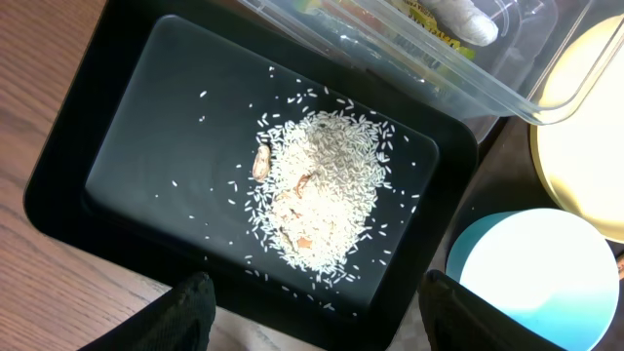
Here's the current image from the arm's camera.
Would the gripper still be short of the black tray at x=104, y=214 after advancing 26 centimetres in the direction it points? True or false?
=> False
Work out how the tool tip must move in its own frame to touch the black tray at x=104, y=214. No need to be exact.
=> Left 16 centimetres / down 6 centimetres / forward 14 centimetres
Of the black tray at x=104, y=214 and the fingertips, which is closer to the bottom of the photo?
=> The fingertips
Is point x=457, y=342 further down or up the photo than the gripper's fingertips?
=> Down
